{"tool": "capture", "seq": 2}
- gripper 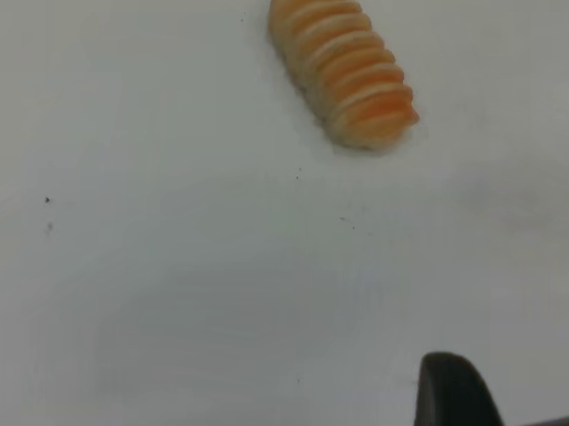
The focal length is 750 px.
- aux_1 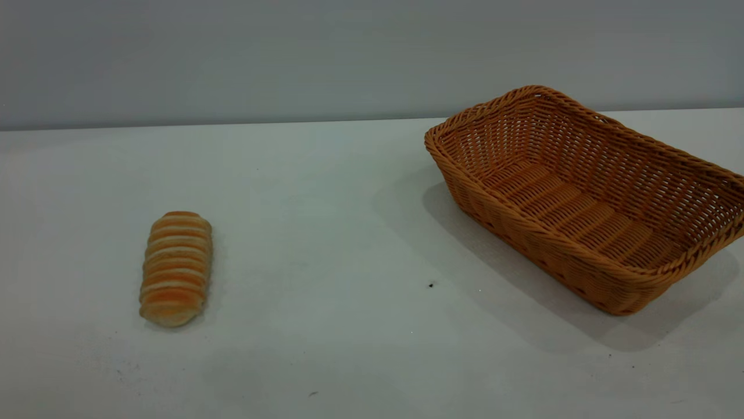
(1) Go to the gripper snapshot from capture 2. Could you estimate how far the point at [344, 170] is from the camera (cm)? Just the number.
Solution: 48.9
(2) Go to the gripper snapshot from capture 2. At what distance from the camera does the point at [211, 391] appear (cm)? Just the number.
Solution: 41.6
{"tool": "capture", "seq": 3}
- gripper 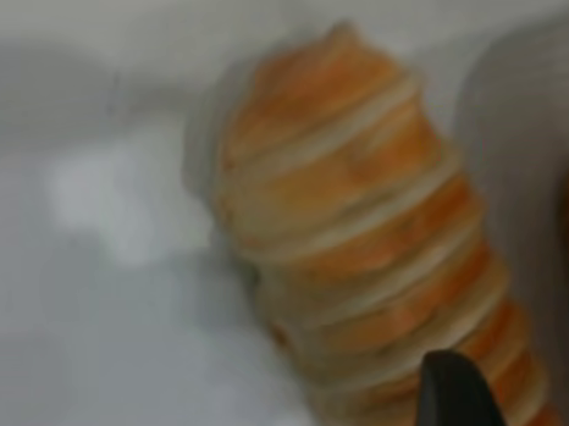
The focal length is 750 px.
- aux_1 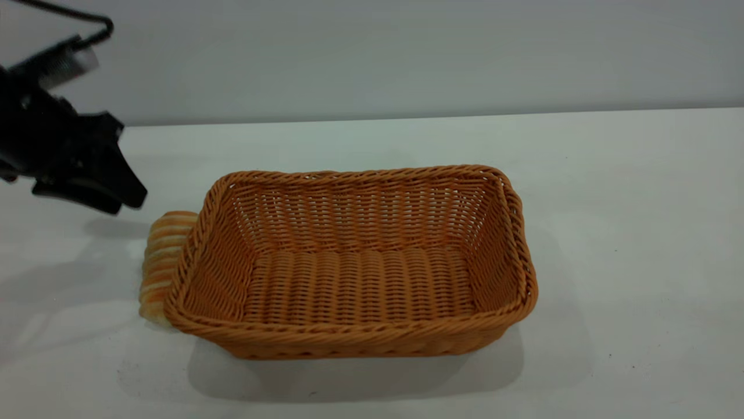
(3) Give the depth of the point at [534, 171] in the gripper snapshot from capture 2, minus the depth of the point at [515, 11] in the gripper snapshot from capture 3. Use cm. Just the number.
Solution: 24.9
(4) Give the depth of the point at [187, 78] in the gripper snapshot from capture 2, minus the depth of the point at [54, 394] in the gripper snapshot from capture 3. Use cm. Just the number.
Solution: 34.1
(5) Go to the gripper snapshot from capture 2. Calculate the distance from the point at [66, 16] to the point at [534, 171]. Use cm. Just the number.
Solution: 34.3
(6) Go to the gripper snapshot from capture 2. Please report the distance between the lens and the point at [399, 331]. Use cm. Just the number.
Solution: 43.9
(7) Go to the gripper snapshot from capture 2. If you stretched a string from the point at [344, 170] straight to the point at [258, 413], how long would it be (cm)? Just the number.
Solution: 16.8
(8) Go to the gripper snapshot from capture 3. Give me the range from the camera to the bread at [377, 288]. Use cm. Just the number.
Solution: 17.9
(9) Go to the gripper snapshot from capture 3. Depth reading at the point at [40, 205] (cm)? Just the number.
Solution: 18.0
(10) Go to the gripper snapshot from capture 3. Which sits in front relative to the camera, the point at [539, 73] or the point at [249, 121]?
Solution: point at [249, 121]
